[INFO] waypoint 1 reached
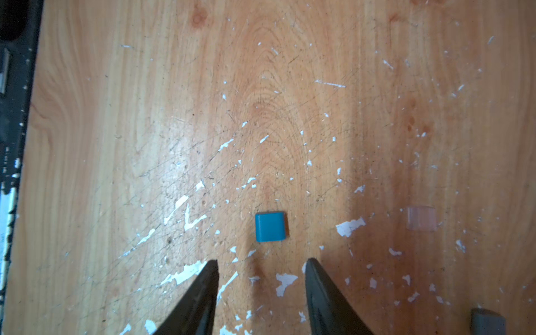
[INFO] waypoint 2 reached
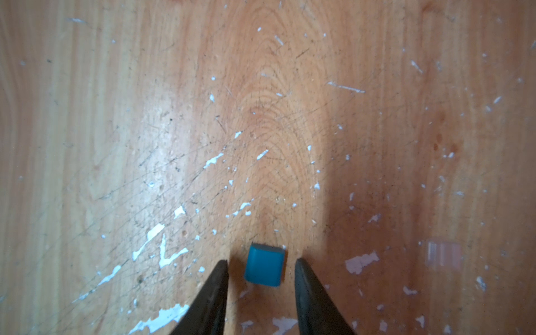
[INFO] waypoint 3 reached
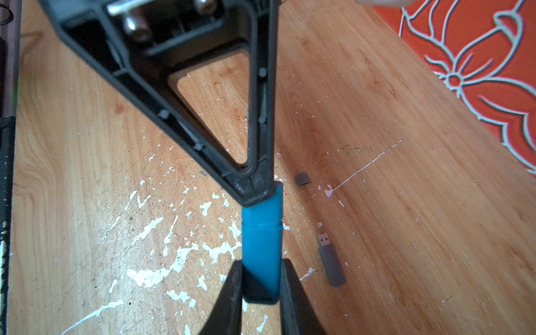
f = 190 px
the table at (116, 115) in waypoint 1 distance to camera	5.3 inches
